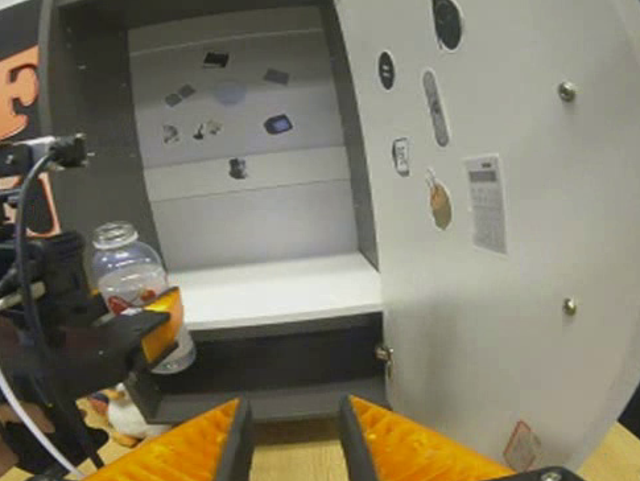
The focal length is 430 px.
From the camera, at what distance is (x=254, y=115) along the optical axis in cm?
81.7

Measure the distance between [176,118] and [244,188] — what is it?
0.722 ft

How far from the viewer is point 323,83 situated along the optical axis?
81.7 centimetres

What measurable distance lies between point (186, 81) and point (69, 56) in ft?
1.085

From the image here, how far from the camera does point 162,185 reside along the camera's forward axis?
0.826 meters

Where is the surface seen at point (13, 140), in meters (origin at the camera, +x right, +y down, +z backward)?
(-0.791, -0.299, -0.854)

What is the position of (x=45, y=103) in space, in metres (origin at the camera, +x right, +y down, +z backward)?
(-0.332, -0.192, -0.409)

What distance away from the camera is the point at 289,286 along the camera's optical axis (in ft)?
2.396

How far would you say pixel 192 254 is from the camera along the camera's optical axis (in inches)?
34.81

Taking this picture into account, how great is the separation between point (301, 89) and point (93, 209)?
19.73 inches

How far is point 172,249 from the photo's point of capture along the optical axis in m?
0.873

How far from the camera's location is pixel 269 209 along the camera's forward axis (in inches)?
34.71

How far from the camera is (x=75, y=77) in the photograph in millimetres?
482

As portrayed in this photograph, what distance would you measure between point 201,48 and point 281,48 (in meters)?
0.164

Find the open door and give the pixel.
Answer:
(499, 192)

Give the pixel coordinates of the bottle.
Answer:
(127, 264)
